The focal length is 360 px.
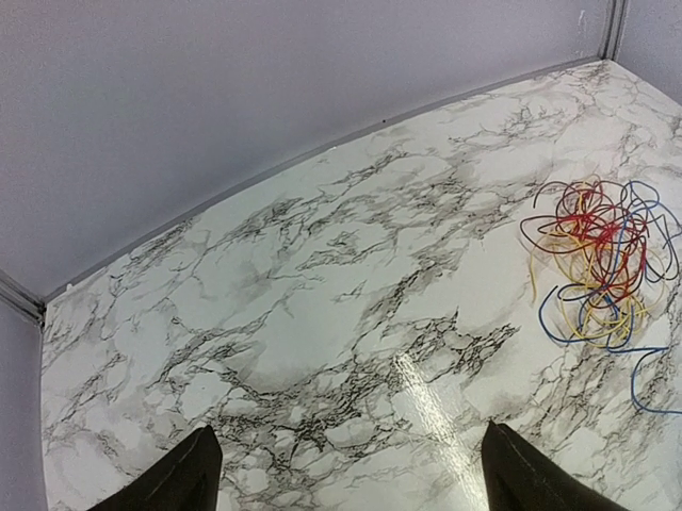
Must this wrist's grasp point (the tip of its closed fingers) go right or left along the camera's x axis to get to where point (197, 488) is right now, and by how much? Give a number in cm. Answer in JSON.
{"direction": "left", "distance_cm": 4.1}

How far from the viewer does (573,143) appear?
0.392 meters

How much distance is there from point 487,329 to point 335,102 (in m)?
0.343

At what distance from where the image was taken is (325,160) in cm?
45.5

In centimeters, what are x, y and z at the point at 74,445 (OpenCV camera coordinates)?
(-31.3, 20.9, 29.3)

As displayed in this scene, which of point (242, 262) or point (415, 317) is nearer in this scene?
point (415, 317)

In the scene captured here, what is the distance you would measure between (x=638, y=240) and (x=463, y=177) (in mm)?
215

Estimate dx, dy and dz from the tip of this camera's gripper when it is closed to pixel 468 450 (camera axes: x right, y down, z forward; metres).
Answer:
(0.091, 0.090, 0.145)

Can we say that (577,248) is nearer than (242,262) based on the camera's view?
Yes

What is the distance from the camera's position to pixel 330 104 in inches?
17.70

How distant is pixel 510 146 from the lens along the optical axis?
407 millimetres

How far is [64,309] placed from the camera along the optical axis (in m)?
0.412

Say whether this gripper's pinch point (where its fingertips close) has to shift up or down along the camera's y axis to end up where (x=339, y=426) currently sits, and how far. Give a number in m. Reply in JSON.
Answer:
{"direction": "down", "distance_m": 0.078}

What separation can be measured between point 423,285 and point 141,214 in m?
0.390

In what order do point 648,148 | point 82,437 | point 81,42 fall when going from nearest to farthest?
point 81,42
point 82,437
point 648,148

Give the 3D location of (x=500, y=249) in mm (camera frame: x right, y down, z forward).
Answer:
(149, -13, 330)

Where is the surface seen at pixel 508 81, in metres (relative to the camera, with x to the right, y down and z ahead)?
(0.263, -0.296, 0.496)

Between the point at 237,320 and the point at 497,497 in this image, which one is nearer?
the point at 497,497

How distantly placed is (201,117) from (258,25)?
0.428ft

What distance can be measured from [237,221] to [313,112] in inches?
6.95

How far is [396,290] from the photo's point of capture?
12.97 inches

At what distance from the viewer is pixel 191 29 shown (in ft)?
1.003

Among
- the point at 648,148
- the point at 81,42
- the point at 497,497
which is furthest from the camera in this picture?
the point at 648,148

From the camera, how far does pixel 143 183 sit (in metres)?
0.415

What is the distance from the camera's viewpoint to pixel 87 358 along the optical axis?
0.356 m

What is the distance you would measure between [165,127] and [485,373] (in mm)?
430

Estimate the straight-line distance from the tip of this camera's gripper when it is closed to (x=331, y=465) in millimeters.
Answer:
192
